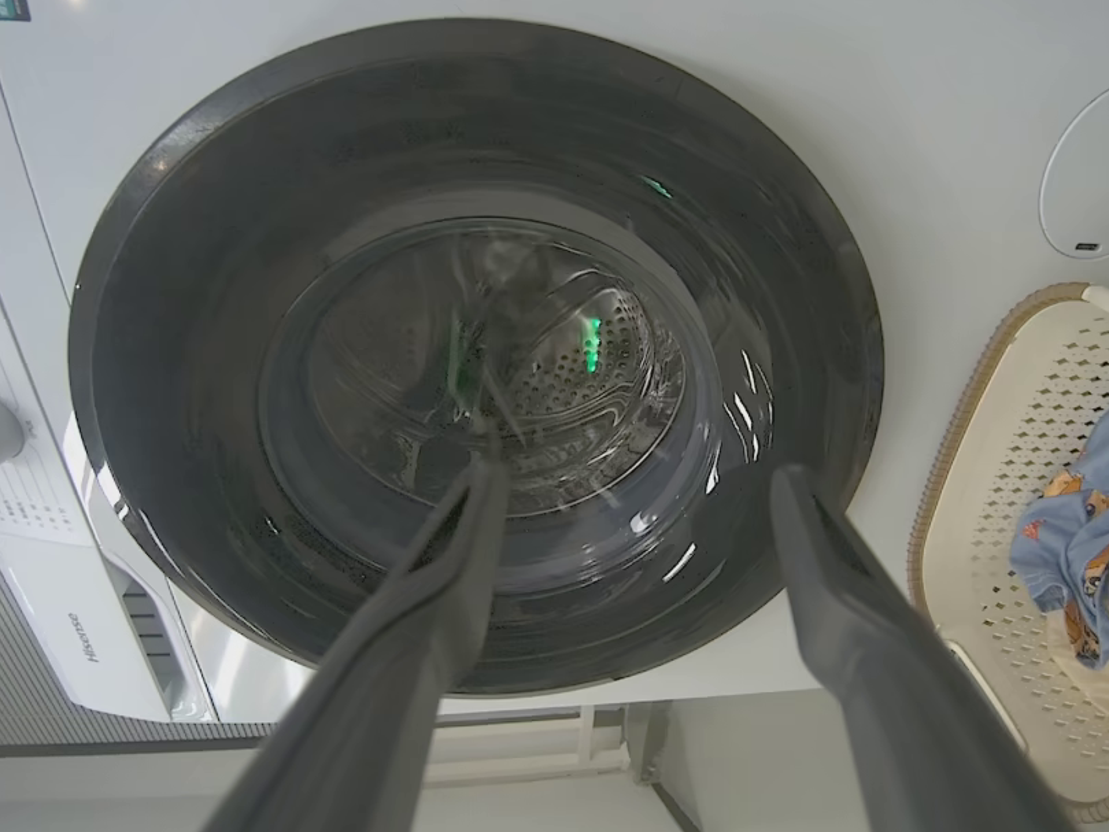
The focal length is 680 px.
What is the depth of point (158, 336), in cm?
34.3
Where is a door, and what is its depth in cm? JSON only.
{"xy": [152, 291], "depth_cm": 32.6}
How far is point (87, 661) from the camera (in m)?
0.471
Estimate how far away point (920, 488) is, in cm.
50.0
